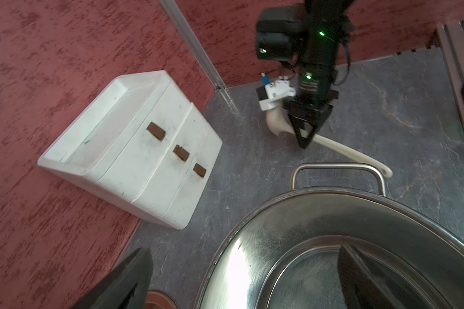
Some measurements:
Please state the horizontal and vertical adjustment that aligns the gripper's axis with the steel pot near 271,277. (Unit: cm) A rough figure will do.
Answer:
Move 4 centimeters to the right and 23 centimeters down.
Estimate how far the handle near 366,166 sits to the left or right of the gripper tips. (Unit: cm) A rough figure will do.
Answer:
It's 13 centimeters to the right.
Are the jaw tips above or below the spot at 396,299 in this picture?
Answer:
The jaw tips appear above the spot at 396,299 in the picture.
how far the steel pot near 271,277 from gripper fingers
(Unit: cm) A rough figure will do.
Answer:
27 centimeters, roughly.
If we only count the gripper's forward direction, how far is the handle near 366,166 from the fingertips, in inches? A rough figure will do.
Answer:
Looks like 5 inches.
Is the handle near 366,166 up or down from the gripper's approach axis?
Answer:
In the gripper's own frame, the vertical direction toward the handle near 366,166 is down.
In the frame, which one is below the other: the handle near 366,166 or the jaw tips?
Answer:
In the frame, the jaw tips are below the handle near 366,166.
